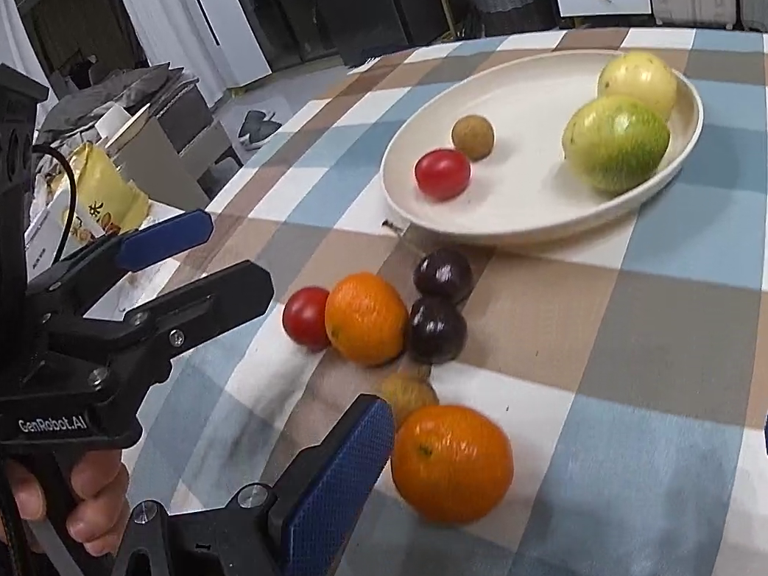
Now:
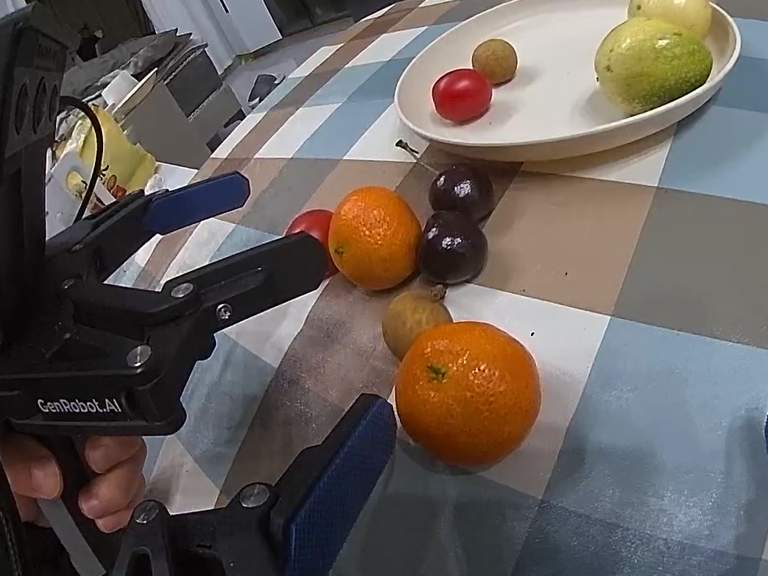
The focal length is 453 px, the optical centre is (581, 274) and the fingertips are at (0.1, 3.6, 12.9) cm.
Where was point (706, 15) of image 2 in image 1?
[671, 90]
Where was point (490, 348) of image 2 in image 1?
[469, 429]
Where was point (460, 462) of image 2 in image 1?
[446, 521]
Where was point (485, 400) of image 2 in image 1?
[466, 473]
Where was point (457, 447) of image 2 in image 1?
[443, 510]
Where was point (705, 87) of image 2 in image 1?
[668, 168]
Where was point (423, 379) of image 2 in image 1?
[414, 456]
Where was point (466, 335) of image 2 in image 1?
[449, 417]
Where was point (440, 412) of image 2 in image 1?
[429, 483]
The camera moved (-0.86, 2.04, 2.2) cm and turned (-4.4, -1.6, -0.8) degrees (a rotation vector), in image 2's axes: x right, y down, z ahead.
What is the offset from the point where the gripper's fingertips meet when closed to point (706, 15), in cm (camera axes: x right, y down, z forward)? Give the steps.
In image 1: (671, 90)
Lens distortion: too large to triangulate
Depth ~ 23.5 cm
Right of the camera ~ 7.6 cm
Down from the camera ~ -15.8 cm
Offset = (right, down, depth) - fingertips = (7.6, -15.8, 23.5) - (0.1, 3.6, 12.9) = (7.5, -19.4, 10.6) cm
Between the fingers? no
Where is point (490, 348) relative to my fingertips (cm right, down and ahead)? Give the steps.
In image 1: (469, 429)
Lens distortion: too large to triangulate
Depth ~ 13.1 cm
Right of the camera = (x - centre x) * depth / focal length = (490 - 581) * 13.1 / 453 = -2.6 cm
Down from the camera = (y - centre y) * depth / focal length = (348 - 274) * 13.1 / 453 = 2.1 cm
Offset = (right, down, depth) - fingertips = (-2.6, 2.1, 13.1) - (0.1, 3.6, 12.9) = (-2.7, -1.5, 0.2) cm
Between the fingers? maybe
